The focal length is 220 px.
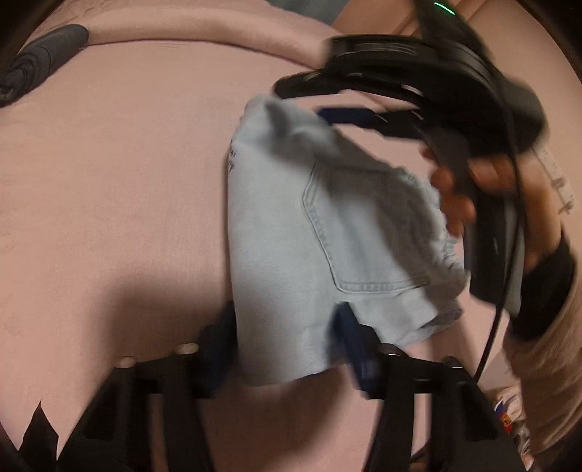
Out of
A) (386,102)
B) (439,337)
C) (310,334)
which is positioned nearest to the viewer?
(310,334)

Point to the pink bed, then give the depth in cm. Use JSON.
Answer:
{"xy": [109, 182], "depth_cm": 10.8}

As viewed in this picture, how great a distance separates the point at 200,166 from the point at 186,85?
5.87 inches

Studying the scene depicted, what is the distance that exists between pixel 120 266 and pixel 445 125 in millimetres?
196

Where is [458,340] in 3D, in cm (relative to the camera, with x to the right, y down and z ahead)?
(20.2, 11.1, 19.0)

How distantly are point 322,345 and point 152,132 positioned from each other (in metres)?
0.19

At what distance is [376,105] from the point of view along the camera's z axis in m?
0.43

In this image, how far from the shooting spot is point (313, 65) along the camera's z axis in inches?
14.25

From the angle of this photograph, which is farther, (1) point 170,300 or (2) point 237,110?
(2) point 237,110

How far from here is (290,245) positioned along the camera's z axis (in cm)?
12.3

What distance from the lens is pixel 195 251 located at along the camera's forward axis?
0.12 m

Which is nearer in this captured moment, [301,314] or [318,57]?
[301,314]

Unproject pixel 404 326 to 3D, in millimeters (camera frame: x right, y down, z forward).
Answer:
(84, 57, 138)

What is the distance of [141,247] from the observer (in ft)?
0.34

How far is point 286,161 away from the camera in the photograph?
14.7 cm

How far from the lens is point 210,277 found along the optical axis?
0.12 metres

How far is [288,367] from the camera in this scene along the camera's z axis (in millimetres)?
95

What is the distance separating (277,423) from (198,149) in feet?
0.62

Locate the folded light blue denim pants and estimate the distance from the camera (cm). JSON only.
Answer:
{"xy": [320, 232], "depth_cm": 14.0}
